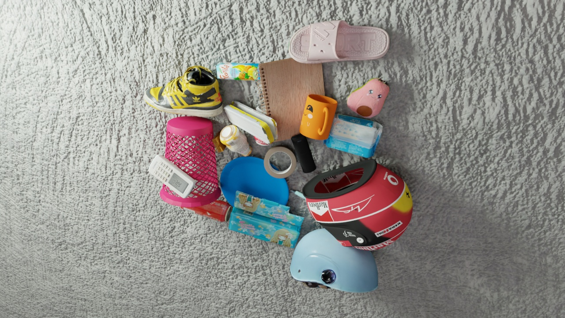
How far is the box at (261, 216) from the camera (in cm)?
127.7
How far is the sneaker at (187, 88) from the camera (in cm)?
112.5
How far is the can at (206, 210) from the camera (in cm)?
133.1
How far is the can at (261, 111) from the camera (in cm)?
112.6
